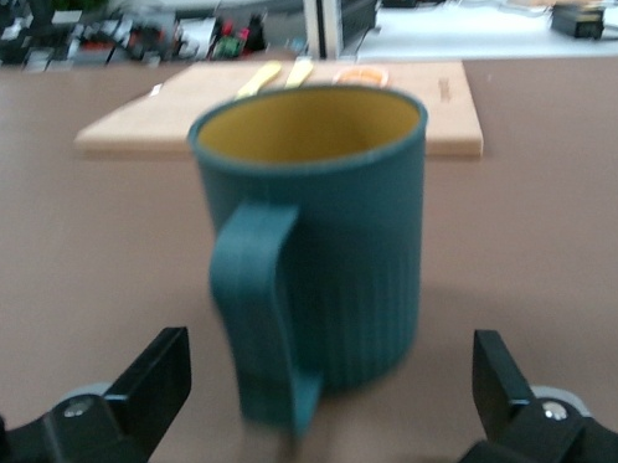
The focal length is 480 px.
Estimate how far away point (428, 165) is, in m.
0.351
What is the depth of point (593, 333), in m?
0.199
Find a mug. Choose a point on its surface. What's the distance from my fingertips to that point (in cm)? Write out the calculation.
Where the fingertips would meet: at (331, 357), depth ≈ 16.4 cm
Mug: at (322, 243), depth ≈ 14.2 cm
Ahead = object depth − fingertip depth = 14.2 − 16.4 = -2.2 cm
Right of the fingertips ≈ -0.1 cm
Down from the fingertips ≈ -4.2 cm
Total distance = √(ahead² + right² + down²) = √((-2.2)² + (-0.1)² + (-4.2)²) = 4.7 cm
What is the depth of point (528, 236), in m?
0.265
